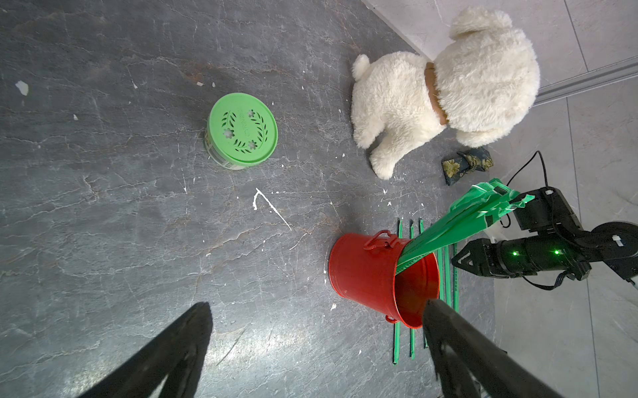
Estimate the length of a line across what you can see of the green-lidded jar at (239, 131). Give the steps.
True size ≈ 6.8 cm
Edges: (207, 126), (277, 138)
Size in the image = sqrt((277 - 207)^2 + (138 - 126)^2) = 71 px
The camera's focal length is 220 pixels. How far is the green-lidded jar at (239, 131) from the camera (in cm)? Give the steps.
Distance = focal length * true size / size in the image = 220 * 6.8 / 71 = 21.1 cm
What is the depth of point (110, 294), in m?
0.19
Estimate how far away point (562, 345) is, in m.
0.60
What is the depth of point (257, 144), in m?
0.23
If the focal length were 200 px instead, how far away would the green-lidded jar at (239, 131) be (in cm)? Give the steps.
Distance = focal length * true size / size in the image = 200 * 6.8 / 71 = 19.2 cm
